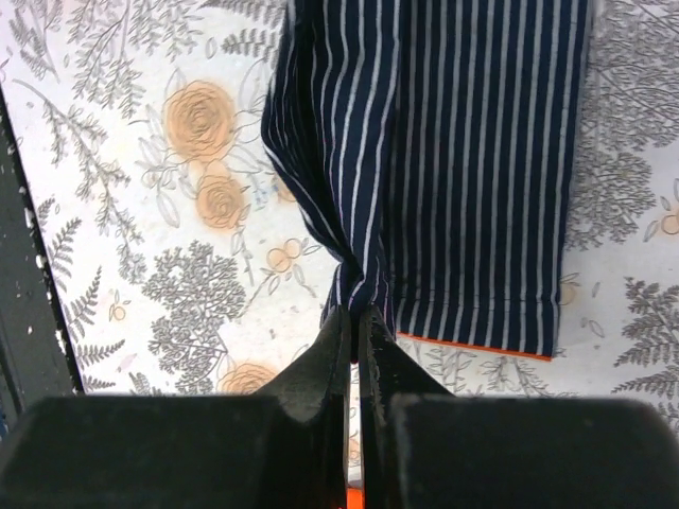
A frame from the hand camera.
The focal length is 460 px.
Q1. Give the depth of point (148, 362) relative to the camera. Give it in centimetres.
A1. 26.2 cm

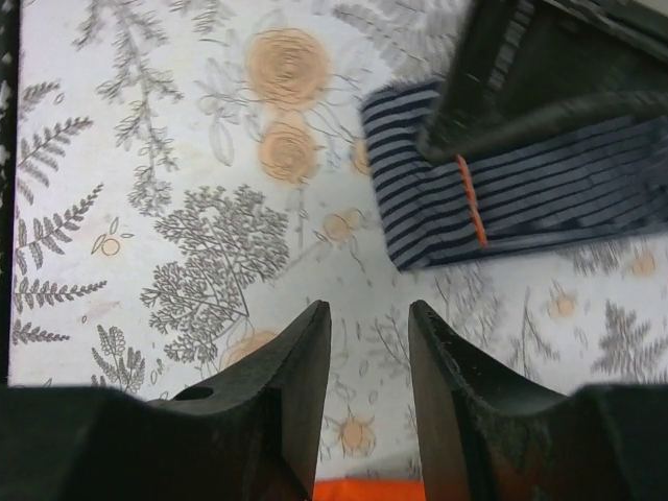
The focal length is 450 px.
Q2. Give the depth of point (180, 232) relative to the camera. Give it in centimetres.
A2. 21.3 cm

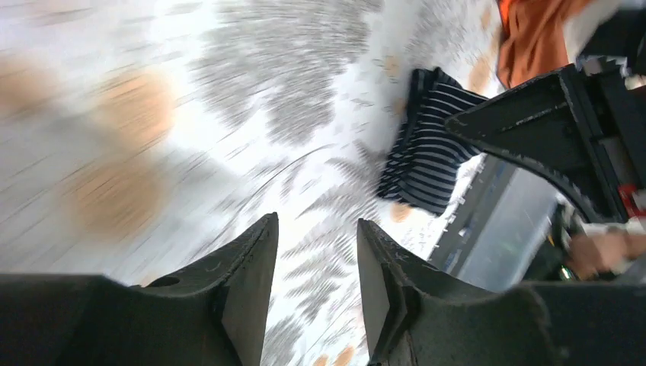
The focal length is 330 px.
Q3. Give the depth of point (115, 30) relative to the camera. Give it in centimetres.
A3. 12.4 cm

